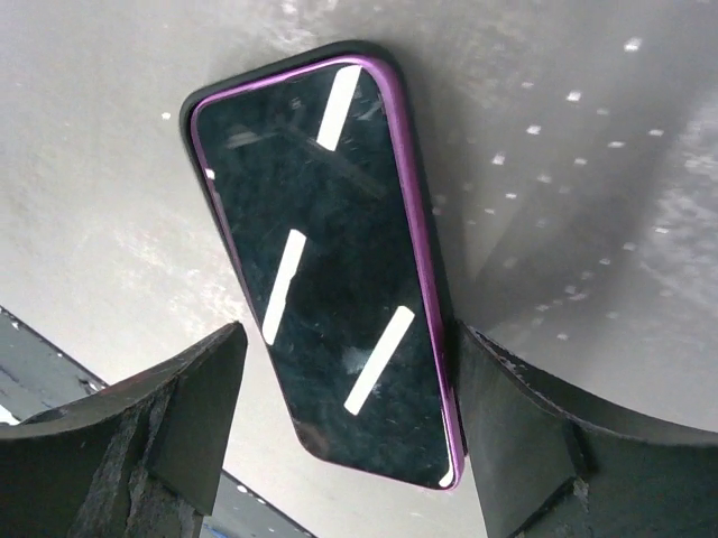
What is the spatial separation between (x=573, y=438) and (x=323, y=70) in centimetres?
10.3

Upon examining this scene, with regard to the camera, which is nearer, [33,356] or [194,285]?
[194,285]

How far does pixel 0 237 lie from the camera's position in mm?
253

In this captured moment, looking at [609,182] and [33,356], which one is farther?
[33,356]

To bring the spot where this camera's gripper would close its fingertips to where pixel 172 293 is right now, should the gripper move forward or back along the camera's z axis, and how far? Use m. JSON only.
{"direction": "forward", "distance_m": 0.060}

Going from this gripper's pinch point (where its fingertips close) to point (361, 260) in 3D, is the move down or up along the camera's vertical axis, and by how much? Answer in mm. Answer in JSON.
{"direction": "up", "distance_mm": 24}

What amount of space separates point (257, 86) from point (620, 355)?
13.5cm

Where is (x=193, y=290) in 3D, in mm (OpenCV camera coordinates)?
(-76, 8, 202)

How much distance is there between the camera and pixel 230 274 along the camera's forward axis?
7.37 inches

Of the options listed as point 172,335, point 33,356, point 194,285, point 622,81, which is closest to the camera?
point 622,81

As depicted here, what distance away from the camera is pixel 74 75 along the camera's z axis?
174mm

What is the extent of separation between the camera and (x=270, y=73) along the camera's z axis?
0.126 metres

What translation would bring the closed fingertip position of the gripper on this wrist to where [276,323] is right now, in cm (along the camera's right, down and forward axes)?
(-2.7, -0.1, 1.7)

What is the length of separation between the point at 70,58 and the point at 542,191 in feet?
0.600

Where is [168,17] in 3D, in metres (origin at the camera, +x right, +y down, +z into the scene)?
(-0.064, -0.086, 0.146)

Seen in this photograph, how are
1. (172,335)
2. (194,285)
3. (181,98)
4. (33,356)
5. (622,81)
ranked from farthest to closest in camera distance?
(33,356) → (172,335) → (194,285) → (181,98) → (622,81)

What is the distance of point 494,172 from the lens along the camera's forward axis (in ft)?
0.410

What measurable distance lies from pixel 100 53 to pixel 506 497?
19.8cm

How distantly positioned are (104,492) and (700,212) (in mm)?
140

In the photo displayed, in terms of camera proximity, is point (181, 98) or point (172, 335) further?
point (172, 335)

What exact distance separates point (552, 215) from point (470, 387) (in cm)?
5.4

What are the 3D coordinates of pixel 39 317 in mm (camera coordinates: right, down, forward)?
(-203, 29, 277)

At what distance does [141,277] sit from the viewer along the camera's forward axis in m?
0.214

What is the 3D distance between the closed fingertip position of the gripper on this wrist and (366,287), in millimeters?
18

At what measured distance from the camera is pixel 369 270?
0.138 meters

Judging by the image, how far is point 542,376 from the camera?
0.323 ft

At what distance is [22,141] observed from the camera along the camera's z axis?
206mm
